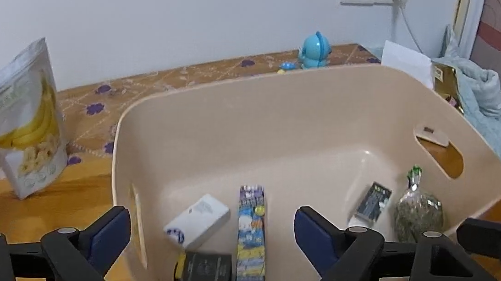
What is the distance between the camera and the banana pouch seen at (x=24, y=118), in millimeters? Maybe 329 mm.
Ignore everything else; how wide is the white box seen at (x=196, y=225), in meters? Around 0.035 m across.
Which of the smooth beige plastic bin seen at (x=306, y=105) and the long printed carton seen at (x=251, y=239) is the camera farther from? That would be the smooth beige plastic bin.
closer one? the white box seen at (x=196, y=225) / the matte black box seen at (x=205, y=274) the matte black box
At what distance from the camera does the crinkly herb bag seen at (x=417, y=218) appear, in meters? Somewhere near 0.284 m.
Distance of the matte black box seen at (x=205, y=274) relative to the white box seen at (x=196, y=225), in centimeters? ~6.3 cm
